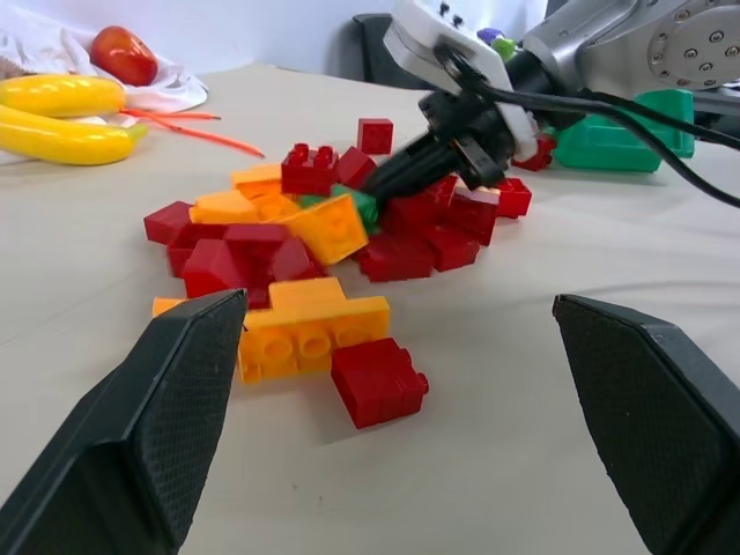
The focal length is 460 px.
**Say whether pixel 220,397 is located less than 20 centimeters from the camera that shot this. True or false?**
true

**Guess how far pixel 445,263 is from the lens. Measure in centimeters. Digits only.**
29.4

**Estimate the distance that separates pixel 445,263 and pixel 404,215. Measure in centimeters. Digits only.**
4.3

